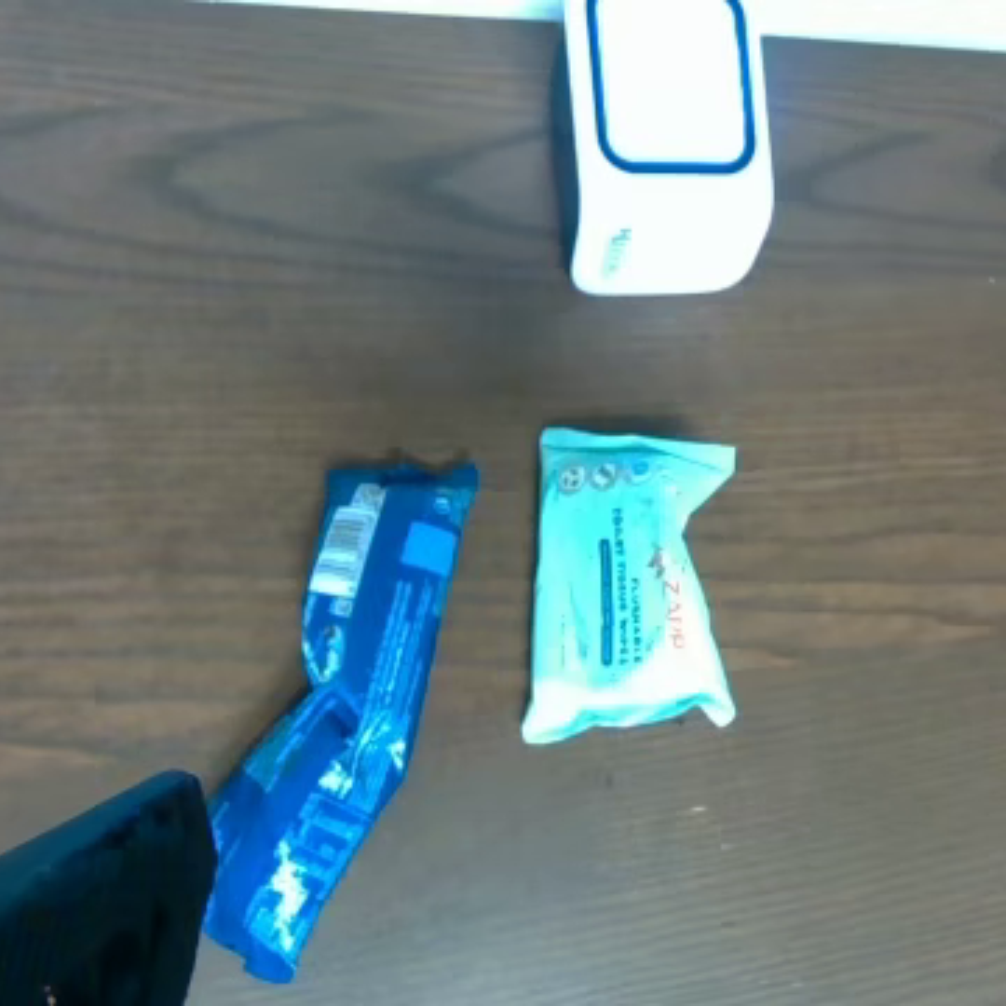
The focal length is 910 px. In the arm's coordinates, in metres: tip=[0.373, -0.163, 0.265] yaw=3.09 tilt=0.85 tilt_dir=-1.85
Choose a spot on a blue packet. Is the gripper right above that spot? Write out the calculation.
Blue packet: pixel (300, 806)
Where the gripper would land: (449, 844)
Offset right in the picture ≈ -0.053 m
Offset up in the picture ≈ 0.011 m
Picture right, in the arm's axes = (cos(yaw), sin(yaw)) = (cos(3.09), sin(3.09)) = (-0.999, 0.052)
Picture up, in the arm's axes = (-sin(yaw), cos(yaw)) = (-0.052, -0.999)
Move = offset right × picture right + offset up × picture up = -0.053 × (-0.999, 0.052) + 0.011 × (-0.052, -0.999) = (0.052, -0.014) m
New position = tip + move = (0.373, -0.163) + (0.052, -0.014) = (0.425, -0.177) m
Length of the move = √(0.052² + (-0.014)²) = 0.054 m
Lined up (within 0.02 m)? 0.054 ≥ 0.02, so no
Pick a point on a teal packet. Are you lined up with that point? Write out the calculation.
Teal packet: pixel (627, 669)
Where the gripper would land: (449, 844)
Offset right in the picture ≈ 0.058 m
Offset up in the picture ≈ 0.063 m
Picture right, in the arm's axes = (cos(yaw), sin(yaw)) = (cos(3.09), sin(3.09)) = (-0.999, 0.052)
Picture up, in the arm's axes = (-sin(yaw), cos(yaw)) = (-0.052, -0.999)
Move = offset right × picture right + offset up × picture up = 0.058 × (-0.999, 0.052) + 0.063 × (-0.052, -0.999) = (-0.061, -0.060) m
New position = tip + move = (0.373, -0.163) + (-0.061, -0.060) = (0.312, -0.223) m
Length of the move = √((-0.061)² + (-0.060)²) = 0.086 m
Lined up (within 0.02 m)? 0.086 ≥ 0.02, so no
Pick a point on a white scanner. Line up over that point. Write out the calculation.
White scanner: pixel (660, 71)
Where the gripper would land: (449, 844)
Offset right in the picture ≈ 0.056 m
Offset up in the picture ≈ 0.308 m
Picture right, in the arm's axes = (cos(yaw), sin(yaw)) = (cos(3.09), sin(3.09)) = (-0.999, 0.052)
Picture up, in the arm's axes = (-sin(yaw), cos(yaw)) = (-0.052, -0.999)
Move = offset right × picture right + offset up × picture up = 0.056 × (-0.999, 0.052) + 0.308 × (-0.052, -0.999) = (-0.072, -0.305) m
New position = tip + move = (0.373, -0.163) + (-0.072, -0.305) = (0.301, -0.468) m
Length of the move = √((-0.072)² + (-0.305)²) = 0.313 m
Lined up before moving (within 0.02 m)? 0.313 ≥ 0.02, so no
